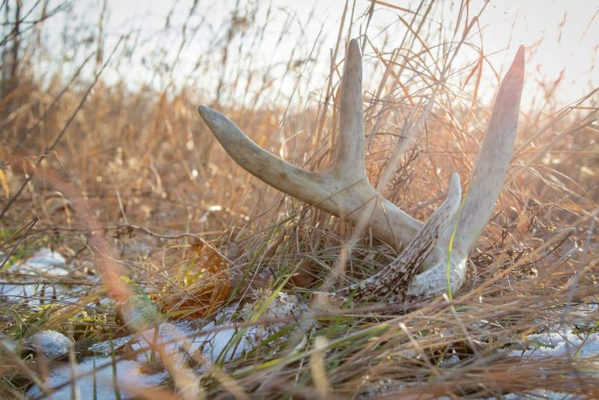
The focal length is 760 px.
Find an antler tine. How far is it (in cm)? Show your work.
Location: (493, 158)
Opposite edges: (464, 254), (523, 46)
Size in pixels = √((523 - 464)² + (254 - 46)²) = 216 px
Physical size ≈ 22.3 cm
Depth = focal length · physical size / size in pixels = 760 · 22.3 / 216 = 78.5 cm
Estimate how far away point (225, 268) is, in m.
0.801
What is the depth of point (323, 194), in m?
0.773
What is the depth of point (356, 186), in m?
0.787
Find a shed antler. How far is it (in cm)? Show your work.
Location: (378, 210)
Opposite edges: (203, 117), (490, 214)
Size in pixels = √((490 - 203)² + (214 - 117)²) = 303 px
Physical size ≈ 30.6 cm
Depth = focal length · physical size / size in pixels = 760 · 30.6 / 303 = 76.8 cm
